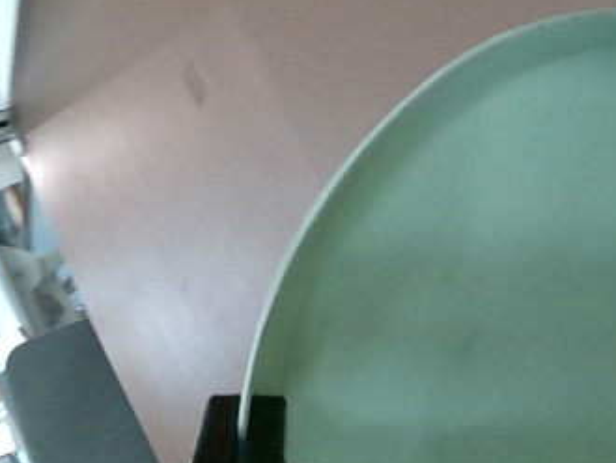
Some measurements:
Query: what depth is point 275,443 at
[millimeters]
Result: Roughly 143mm.
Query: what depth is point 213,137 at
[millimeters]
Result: Roughly 509mm.
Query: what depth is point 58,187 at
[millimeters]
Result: Roughly 989mm.
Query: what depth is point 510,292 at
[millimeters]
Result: Roughly 188mm.
